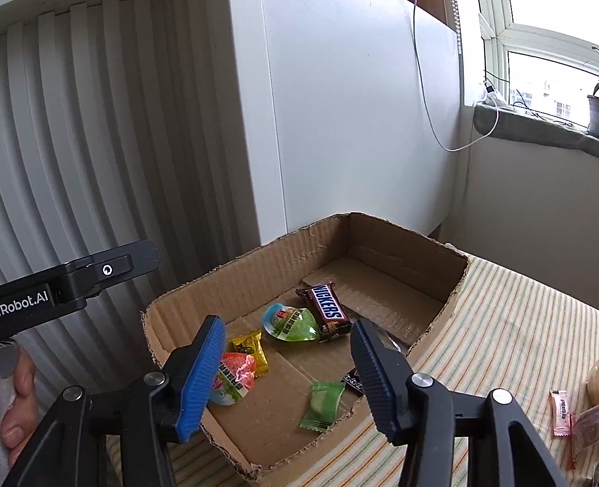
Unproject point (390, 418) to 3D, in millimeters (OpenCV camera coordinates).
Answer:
(25, 46, 64)

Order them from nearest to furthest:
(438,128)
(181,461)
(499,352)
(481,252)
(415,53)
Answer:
(181,461)
(499,352)
(415,53)
(438,128)
(481,252)

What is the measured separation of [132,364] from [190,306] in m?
0.246

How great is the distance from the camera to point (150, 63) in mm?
253

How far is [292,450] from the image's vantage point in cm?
15.8

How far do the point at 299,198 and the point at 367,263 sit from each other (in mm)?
114

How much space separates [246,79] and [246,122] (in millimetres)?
37

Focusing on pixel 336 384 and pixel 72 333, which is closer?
pixel 336 384

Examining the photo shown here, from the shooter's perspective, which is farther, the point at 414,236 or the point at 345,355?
the point at 414,236

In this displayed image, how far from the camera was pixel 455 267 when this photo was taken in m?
0.249

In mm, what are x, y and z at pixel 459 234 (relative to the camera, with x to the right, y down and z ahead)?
(468, -28, 753)

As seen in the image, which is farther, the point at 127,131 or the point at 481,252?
the point at 481,252

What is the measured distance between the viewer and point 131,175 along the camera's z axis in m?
0.292

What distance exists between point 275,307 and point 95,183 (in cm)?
24.9

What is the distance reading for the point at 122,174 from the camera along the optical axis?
0.934 feet

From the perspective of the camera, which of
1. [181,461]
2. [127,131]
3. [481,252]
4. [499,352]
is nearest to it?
[181,461]

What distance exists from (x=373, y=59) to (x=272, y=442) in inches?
17.01

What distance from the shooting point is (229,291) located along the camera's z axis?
0.263 metres

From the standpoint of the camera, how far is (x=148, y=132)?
287 millimetres

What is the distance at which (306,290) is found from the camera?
28.2cm

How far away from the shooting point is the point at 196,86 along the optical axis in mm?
258

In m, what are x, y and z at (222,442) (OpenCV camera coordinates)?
(-0.044, 0.116, 0.135)

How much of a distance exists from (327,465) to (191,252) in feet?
1.046
